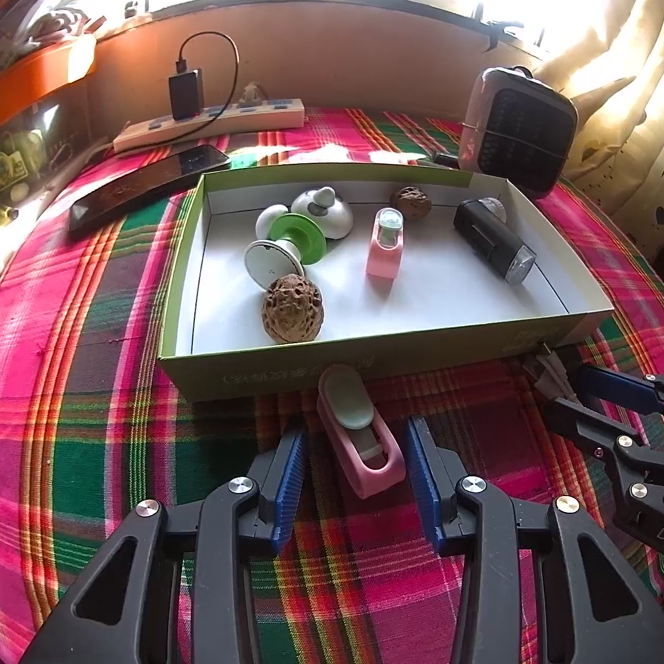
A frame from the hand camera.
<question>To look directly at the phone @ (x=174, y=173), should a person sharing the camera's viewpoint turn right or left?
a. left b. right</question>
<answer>a.</answer>
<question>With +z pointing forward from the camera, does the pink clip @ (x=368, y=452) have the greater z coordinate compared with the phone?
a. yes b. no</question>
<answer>b.</answer>
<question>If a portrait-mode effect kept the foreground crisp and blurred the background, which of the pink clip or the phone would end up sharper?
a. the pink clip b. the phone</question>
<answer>a.</answer>
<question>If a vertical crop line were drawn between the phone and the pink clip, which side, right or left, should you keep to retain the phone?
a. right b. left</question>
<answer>b.</answer>
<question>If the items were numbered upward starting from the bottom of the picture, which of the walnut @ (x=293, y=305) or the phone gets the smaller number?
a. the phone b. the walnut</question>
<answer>b.</answer>
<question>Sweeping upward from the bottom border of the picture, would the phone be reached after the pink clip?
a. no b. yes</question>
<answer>b.</answer>
